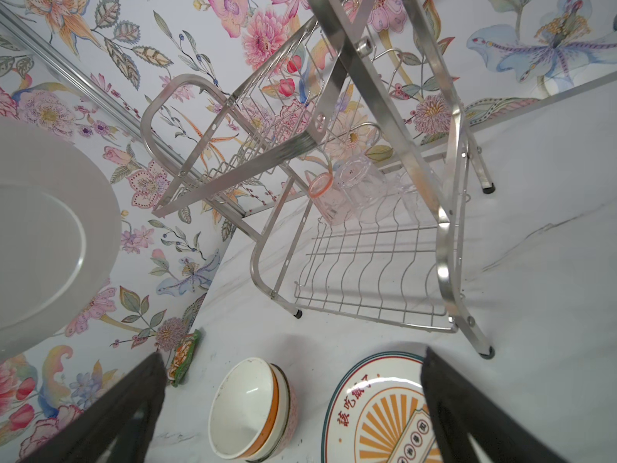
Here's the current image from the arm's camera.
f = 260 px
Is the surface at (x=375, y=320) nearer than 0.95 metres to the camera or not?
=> Yes.
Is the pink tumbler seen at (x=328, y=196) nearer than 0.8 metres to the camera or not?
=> Yes.
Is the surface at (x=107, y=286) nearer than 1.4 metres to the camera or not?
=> Yes.
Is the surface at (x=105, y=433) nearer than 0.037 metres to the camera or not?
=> No.
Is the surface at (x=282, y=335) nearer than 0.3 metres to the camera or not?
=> No.
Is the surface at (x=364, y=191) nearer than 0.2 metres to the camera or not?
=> No.
